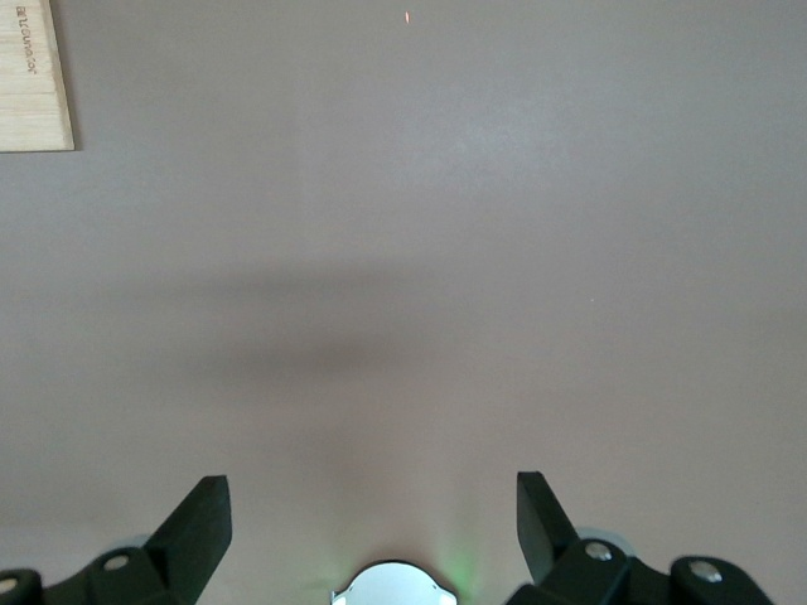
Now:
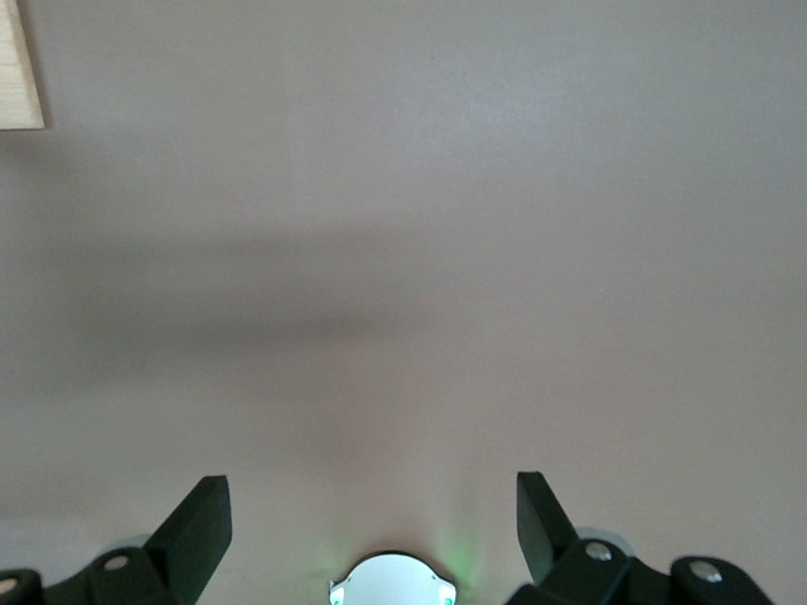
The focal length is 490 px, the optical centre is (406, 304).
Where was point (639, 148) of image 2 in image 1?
[623, 166]
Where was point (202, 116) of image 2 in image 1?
[219, 138]
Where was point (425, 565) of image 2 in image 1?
[426, 574]
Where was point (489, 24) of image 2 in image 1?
[482, 56]
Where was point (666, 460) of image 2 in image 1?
[660, 467]
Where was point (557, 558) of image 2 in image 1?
on the gripper
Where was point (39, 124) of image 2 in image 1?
[70, 146]
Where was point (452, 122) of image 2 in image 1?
[449, 144]
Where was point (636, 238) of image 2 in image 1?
[623, 251]
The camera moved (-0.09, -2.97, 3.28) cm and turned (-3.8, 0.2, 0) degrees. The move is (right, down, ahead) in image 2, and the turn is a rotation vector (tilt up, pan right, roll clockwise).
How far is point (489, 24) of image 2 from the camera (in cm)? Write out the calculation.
In image 1: (482, 56)
Lens distortion: small
With the camera's turn undone = (482, 56) rotated by (3.8, -0.2, 0) degrees = (483, 14)
Disparity in y = 14 − 24 = -10 px
Pixels from centre = 14 − 304 = -290 px
Depth = (focal length × move down − pixels from centre × move ahead) ÷ disparity = (490 × (-2.97) − (-290) × 3.28) ÷ (-10) = (-1455.3 − (-951.2)) ÷ (-10) = -504.1 ÷ (-10) = 50.4 cm
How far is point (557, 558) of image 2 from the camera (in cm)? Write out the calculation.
In image 1: it moves with the camera, so can't triangulate
Estimated depth ≈ 11.1 cm
